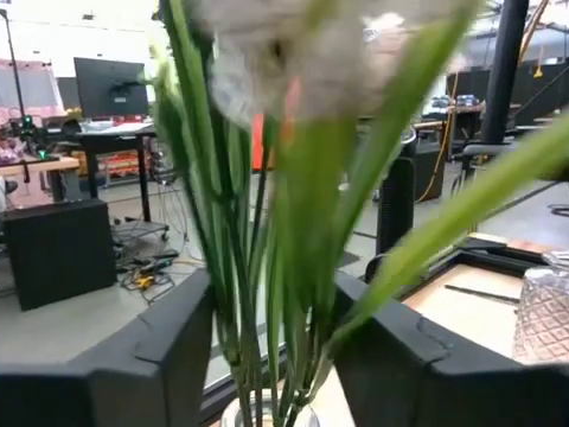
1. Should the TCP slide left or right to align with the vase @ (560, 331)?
Right.
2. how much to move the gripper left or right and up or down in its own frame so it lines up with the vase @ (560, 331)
Right: 9.1 inches, then down: 4.7 inches.
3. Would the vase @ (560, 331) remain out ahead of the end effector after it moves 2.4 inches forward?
Yes.
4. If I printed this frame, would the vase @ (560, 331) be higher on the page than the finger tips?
No.
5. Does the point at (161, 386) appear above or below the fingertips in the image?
Below.
